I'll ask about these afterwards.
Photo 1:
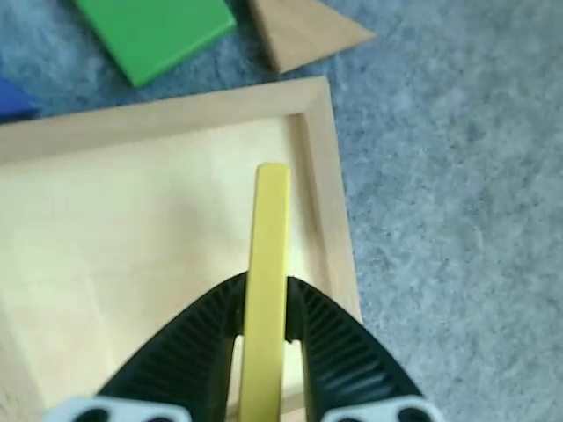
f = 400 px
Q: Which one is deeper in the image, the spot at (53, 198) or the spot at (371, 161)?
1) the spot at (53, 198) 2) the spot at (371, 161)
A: 2) the spot at (371, 161)
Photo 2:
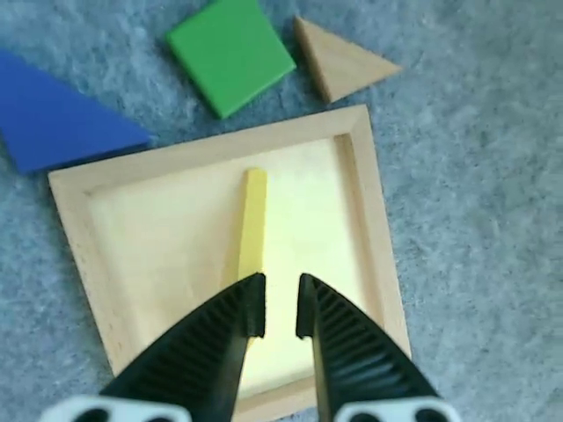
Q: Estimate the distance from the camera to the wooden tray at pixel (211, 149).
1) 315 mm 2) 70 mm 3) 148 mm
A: 3) 148 mm
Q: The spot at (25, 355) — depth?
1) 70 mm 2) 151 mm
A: 2) 151 mm
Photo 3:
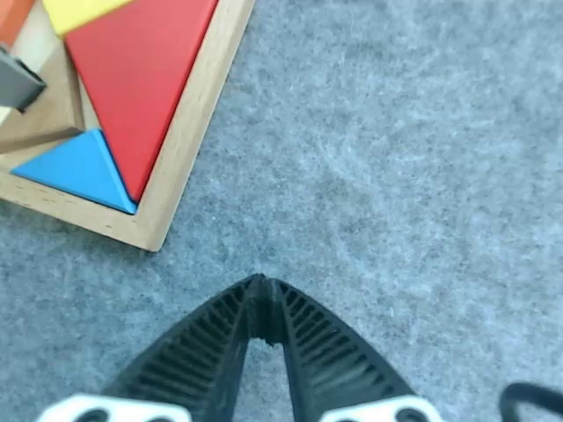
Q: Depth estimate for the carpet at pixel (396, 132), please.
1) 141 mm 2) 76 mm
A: 1) 141 mm
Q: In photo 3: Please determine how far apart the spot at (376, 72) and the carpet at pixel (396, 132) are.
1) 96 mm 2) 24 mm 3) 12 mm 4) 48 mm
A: 2) 24 mm
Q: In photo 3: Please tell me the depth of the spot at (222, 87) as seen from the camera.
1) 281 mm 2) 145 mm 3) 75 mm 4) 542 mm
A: 2) 145 mm
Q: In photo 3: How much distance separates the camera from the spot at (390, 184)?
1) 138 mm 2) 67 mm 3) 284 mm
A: 1) 138 mm
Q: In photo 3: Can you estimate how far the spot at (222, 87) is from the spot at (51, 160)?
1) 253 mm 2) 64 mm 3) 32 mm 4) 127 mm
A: 2) 64 mm
